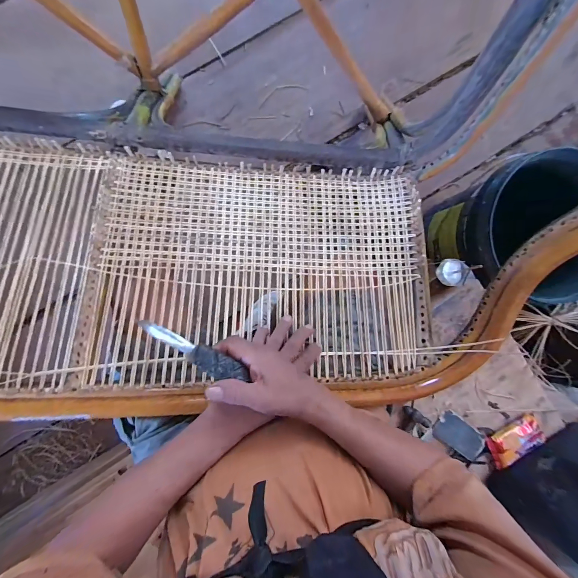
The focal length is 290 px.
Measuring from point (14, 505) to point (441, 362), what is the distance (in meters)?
1.166

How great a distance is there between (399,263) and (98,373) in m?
0.475

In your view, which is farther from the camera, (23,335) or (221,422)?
(23,335)

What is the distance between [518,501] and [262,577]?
581 millimetres

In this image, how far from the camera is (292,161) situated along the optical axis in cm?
52.1

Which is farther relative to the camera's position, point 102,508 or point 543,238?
point 543,238

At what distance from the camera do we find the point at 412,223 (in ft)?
1.604

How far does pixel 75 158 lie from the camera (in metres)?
0.469

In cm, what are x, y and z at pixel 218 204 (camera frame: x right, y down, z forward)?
(-11.7, -14.1, 48.1)

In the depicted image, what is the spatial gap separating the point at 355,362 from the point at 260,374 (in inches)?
7.72

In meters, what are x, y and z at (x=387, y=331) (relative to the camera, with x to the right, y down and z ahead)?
(0.156, 0.067, 0.456)

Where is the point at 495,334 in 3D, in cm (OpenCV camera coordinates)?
(29.3, 6.5, 40.9)

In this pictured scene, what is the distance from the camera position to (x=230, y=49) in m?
0.735

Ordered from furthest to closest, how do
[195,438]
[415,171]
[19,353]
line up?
1. [415,171]
2. [19,353]
3. [195,438]

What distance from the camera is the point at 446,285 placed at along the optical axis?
23.26 inches

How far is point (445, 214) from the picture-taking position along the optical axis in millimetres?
709

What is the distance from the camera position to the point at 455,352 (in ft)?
1.431

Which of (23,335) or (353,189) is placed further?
(353,189)

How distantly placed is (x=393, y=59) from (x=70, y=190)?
87.2cm

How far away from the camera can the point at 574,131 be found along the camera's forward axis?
0.874m

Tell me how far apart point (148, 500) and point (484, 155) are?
106.9 centimetres

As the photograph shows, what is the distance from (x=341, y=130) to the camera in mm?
789

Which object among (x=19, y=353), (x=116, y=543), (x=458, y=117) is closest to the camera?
(x=116, y=543)
